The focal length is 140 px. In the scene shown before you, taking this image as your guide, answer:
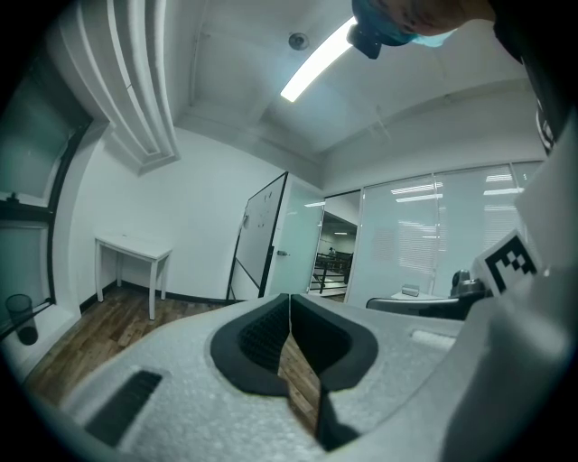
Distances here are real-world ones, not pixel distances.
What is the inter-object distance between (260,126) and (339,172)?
192.5 cm

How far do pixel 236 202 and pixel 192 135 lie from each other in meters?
1.328

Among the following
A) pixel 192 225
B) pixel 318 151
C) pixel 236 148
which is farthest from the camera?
pixel 318 151

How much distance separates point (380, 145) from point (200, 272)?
12.418ft

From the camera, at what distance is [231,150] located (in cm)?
197.0

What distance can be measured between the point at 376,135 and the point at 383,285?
265.8 cm

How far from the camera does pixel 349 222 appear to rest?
3.191 metres

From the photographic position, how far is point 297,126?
7.984 feet

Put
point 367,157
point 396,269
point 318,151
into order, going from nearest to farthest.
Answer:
point 396,269 < point 367,157 < point 318,151

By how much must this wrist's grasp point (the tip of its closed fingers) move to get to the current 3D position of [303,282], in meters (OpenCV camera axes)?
(0.291, 1.057, 2.564)

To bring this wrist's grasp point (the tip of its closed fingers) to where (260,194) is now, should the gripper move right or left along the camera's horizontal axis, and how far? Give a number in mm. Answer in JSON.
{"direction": "left", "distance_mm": 334}

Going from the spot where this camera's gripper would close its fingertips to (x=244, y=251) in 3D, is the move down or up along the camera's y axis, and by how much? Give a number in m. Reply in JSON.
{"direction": "down", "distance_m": 0.206}

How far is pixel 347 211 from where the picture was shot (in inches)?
129.42

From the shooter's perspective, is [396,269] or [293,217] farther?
[293,217]

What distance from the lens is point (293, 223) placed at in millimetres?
2560

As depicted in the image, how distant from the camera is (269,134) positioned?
2424 mm

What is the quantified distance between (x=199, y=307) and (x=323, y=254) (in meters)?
2.728

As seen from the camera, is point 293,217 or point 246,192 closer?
point 246,192

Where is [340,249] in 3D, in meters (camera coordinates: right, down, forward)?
(1.309, 0.534, 3.377)

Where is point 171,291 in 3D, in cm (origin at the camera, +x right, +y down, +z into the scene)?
(-172.2, 91.0, 151.8)

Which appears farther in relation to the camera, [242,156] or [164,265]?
[242,156]

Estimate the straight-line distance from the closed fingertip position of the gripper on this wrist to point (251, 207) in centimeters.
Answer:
173.8

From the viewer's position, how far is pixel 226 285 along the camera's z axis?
6.363 ft

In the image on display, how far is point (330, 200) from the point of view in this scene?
10.216ft

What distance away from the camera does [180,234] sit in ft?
5.308

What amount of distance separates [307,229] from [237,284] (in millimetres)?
1646

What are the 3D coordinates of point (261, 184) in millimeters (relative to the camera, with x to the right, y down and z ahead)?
(-475, -760, 2241)
